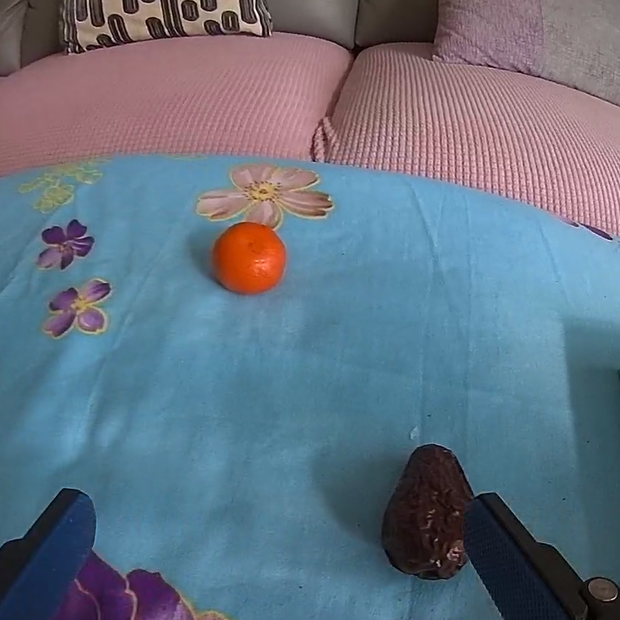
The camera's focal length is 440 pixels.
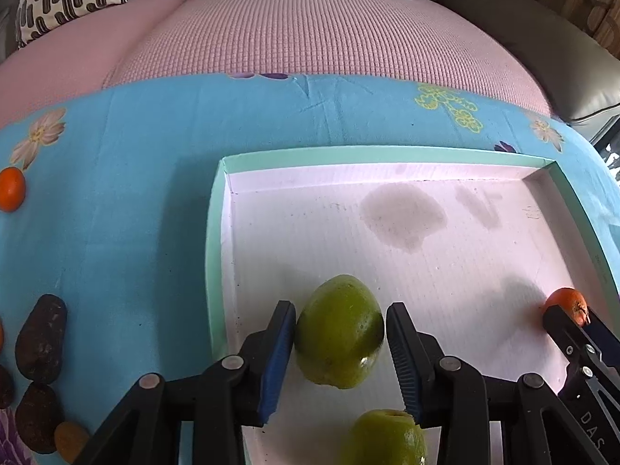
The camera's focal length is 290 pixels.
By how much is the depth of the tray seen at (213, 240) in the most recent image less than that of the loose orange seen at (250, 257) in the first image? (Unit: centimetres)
8.7
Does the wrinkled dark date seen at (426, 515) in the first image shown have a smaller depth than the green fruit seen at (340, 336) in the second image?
No.
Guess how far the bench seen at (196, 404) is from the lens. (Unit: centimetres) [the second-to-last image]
18.9
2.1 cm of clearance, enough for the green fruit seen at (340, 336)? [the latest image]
No.
